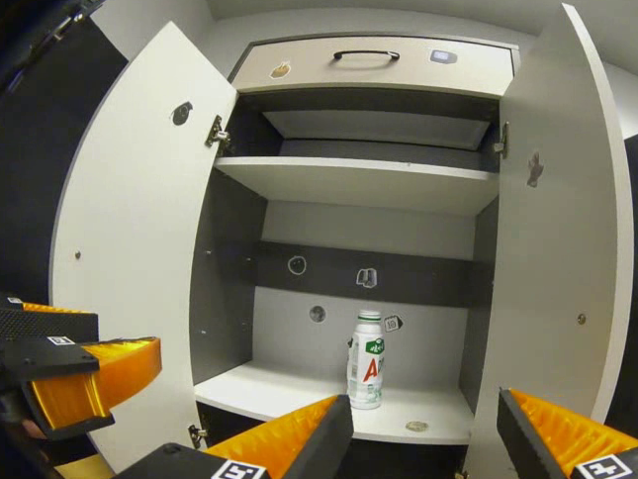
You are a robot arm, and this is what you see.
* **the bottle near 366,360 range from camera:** 50.1 cm
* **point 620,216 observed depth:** 12.6 cm
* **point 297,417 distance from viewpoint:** 12.0 cm
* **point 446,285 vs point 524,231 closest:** point 524,231
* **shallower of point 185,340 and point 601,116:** point 601,116
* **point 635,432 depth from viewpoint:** 41.8 cm
